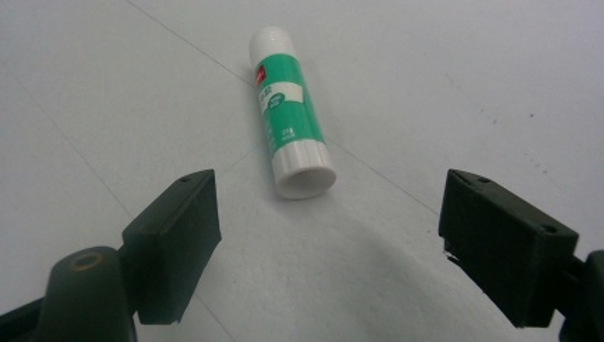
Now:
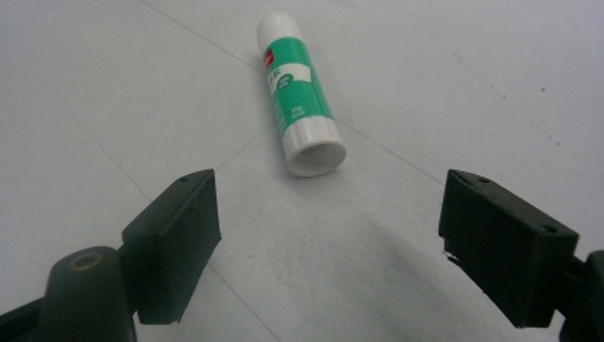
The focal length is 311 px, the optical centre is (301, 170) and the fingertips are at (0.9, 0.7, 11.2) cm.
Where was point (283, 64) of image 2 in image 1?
[275, 82]
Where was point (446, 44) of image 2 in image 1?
[439, 65]
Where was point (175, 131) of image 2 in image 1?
[162, 146]
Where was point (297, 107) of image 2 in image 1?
[287, 129]
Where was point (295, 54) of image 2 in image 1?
[287, 72]
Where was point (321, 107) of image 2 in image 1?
[312, 129]
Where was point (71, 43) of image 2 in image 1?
[56, 46]
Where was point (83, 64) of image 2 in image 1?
[68, 70]
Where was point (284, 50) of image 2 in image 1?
[276, 67]
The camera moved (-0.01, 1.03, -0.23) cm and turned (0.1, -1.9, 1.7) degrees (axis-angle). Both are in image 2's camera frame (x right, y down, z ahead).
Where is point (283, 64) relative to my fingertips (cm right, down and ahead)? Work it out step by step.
Match in image 1: (275, 82)
Lens distortion: small
Corrected for the turn = (275, 82) rotated by (-0.1, 1.9, -1.7) degrees = (283, 83)
Parallax in y = 83 - 64 = 19 px
Pixels from centre = 83 - 170 = -87 px
Depth = (focal length * move down - pixels from centre * move ahead) / parallax = (311 * 1.03 - (-87) * (-0.23)) / 19 = (320.33 - 20.01) / 19 = 300.32 / 19 = 15.8 cm
Right of the camera = (x - centre x) * depth / focal length = (283 - 301) * 15.8 / 311 = -0.9 cm
Down from the camera = (y - centre y) * depth / focal length = (64 - 170) * 15.8 / 311 = -5.4 cm
From the fingertips = (right, down, depth) - fingertips = (-0.9, -5.4, 15.8) - (0.9, 0.7, 11.2) = (-1.8, -6.1, 4.6) cm
Between the fingers? no
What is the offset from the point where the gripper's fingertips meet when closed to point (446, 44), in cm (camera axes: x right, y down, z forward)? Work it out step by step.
Match in image 1: (439, 65)
Lens distortion: small
Corrected for the turn = (439, 65) rotated by (-0.1, 1.9, -1.7) degrees = (448, 60)
Parallax in y = 60 - 44 = 16 px
Pixels from centre = 60 - 170 = -110 px
Depth = (focal length * move down - pixels from centre * move ahead) / parallax = (311 * 1.03 - (-110) * (-0.23)) / 16 = (320.33 - 25.3) / 16 = 295.03 / 16 = 18.4 cm
Right of the camera = (x - centre x) * depth / focal length = (446 - 301) * 18.4 / 311 = 8.6 cm
Down from the camera = (y - centre y) * depth / focal length = (44 - 170) * 18.4 / 311 = -7.5 cm
From the fingertips = (right, down, depth) - fingertips = (8.6, -7.5, 18.4) - (0.9, 0.7, 11.2) = (7.7, -8.2, 7.2) cm
Between the fingers? no
